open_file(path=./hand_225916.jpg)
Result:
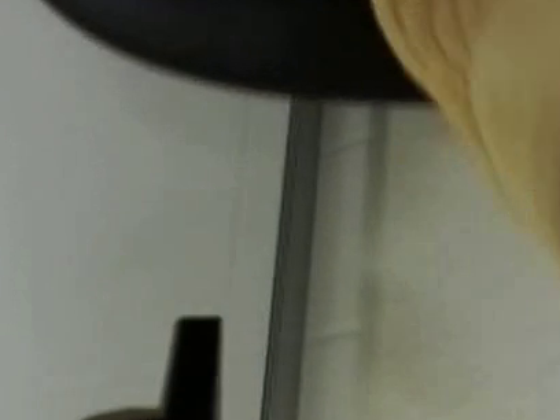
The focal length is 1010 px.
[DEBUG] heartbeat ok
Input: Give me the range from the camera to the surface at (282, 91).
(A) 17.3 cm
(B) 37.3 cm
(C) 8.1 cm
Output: B
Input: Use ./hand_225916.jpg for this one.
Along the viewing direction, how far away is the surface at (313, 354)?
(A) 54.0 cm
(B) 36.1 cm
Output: A
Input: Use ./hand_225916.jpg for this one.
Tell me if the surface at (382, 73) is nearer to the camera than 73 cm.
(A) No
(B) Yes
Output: B
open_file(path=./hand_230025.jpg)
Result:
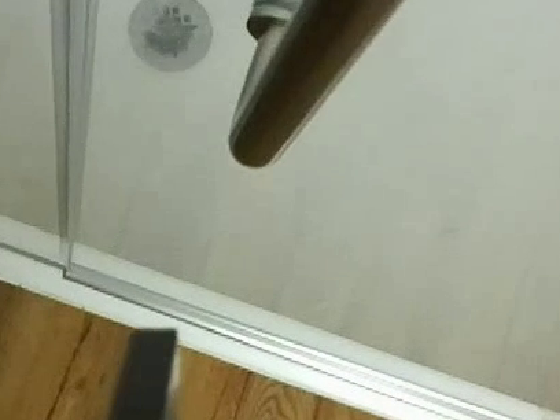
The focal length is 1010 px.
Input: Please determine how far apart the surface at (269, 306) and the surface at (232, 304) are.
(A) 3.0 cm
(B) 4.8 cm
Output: B
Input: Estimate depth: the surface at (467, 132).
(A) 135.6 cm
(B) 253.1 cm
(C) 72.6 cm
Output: A
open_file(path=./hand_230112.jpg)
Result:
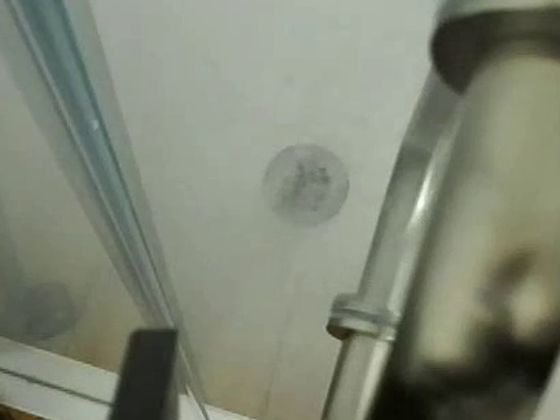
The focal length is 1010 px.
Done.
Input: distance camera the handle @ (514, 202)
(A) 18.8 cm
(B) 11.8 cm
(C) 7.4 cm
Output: B
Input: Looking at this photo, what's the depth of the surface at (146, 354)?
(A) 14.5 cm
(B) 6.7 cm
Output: A
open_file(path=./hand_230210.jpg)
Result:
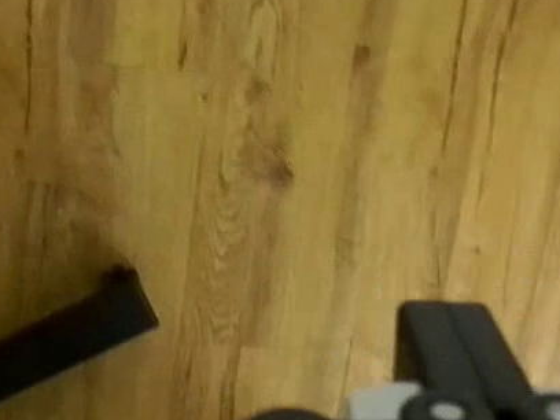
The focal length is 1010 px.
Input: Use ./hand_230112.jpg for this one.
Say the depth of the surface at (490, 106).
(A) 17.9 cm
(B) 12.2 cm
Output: B
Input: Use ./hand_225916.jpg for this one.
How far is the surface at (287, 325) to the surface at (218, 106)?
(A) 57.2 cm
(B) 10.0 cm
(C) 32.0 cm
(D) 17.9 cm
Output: D
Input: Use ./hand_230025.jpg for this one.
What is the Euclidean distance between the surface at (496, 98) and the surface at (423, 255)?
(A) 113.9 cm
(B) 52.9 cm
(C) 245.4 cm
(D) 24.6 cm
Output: D
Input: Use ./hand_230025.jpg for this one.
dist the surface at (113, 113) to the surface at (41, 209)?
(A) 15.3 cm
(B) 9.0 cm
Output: A
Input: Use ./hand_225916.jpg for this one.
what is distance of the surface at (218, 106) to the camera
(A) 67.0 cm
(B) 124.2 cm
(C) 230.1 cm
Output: A
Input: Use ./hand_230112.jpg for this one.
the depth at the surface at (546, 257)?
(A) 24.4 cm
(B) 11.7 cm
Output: B
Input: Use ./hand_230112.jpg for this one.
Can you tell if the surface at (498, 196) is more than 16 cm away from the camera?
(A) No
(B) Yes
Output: A
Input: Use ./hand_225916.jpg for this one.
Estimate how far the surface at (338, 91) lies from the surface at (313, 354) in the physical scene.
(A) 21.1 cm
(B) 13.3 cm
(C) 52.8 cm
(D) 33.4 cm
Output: A
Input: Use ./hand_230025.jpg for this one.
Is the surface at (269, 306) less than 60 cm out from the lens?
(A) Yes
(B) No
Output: B
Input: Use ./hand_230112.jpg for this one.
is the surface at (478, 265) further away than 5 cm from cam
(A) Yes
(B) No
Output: A
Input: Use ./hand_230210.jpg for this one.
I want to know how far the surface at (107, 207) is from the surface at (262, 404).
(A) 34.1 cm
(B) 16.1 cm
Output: A
